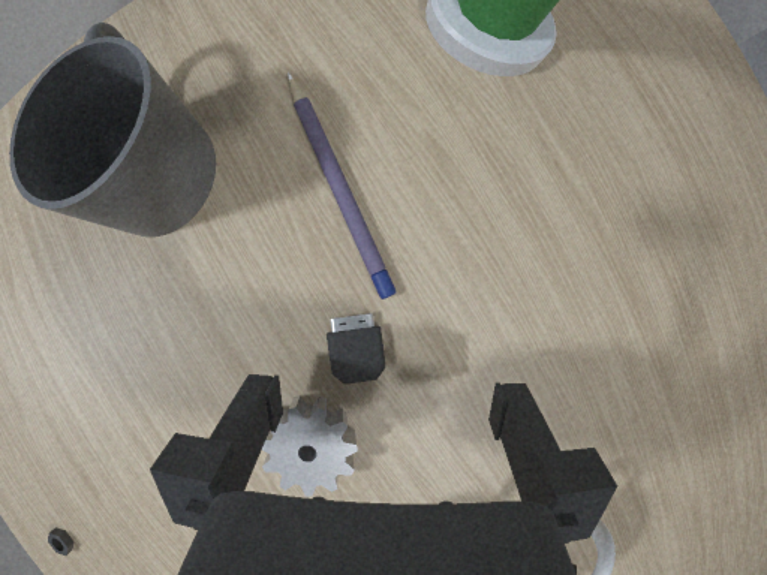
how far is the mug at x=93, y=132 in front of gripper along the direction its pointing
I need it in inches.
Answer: about 1.1 inches
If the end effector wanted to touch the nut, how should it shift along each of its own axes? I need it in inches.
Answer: 9.4 inches left, 5.2 inches down and 1.9 inches back
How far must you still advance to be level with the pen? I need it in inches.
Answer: about 2.3 inches
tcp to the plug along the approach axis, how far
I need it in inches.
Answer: about 1.3 inches
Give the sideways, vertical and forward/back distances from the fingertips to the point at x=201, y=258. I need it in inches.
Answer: 4.1 inches left, 2.2 inches up and 1.8 inches forward
